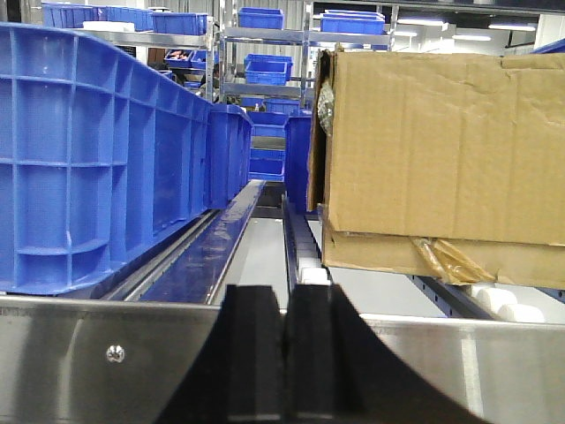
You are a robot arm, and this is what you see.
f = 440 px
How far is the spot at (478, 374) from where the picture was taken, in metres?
Somewhere near 0.217 m.
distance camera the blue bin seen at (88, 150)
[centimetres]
Maybe 28.4 cm.
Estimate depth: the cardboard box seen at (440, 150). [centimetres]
Roughly 36.7 cm.
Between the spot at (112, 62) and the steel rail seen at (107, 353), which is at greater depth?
The spot at (112, 62) lies farther out.
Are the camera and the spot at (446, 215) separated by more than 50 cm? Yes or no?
no
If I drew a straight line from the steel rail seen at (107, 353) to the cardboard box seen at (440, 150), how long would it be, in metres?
Best guess: 0.292 m.
